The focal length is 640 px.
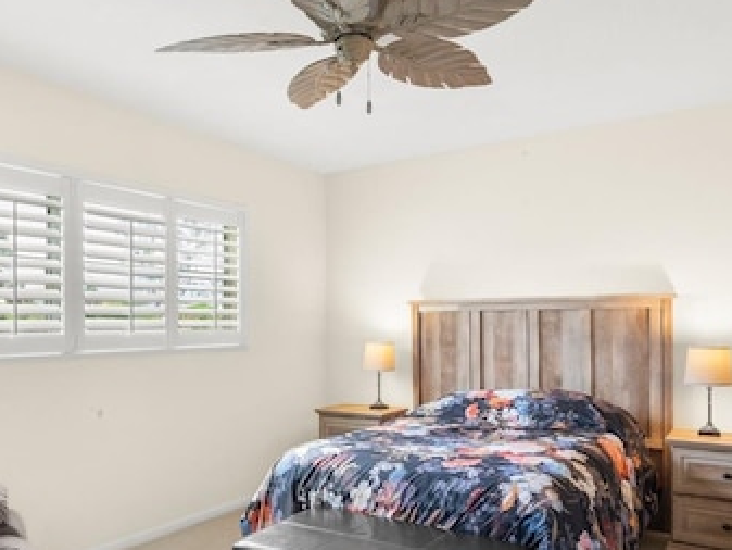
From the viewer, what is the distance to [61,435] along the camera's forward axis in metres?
3.25

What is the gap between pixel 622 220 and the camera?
13.9ft

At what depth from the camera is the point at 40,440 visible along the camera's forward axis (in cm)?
314

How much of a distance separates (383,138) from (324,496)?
2.55m

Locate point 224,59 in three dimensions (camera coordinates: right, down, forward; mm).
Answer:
(-686, -1018, 3135)

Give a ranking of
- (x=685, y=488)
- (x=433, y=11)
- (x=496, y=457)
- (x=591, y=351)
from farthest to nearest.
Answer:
1. (x=591, y=351)
2. (x=685, y=488)
3. (x=496, y=457)
4. (x=433, y=11)

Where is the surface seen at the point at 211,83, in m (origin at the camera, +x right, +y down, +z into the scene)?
(-0.82, -0.99, 3.42)

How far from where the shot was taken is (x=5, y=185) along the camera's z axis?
122 inches

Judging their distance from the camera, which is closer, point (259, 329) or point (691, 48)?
point (691, 48)

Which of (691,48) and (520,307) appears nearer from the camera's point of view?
(691,48)

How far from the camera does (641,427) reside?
3.90m

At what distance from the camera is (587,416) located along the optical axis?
3573mm

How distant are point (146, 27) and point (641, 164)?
9.90 feet

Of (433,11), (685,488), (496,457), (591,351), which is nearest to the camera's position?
(433,11)

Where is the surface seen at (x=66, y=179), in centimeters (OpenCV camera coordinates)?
(-161, -50, 339)

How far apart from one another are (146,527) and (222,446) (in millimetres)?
761

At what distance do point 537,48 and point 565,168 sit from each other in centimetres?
144

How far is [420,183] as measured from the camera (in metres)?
4.98

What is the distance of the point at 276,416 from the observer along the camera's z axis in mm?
4747

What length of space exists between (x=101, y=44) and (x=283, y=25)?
85 centimetres

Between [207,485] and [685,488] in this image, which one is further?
[207,485]

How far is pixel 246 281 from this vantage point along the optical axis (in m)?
4.54

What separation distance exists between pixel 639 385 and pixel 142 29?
3.34m
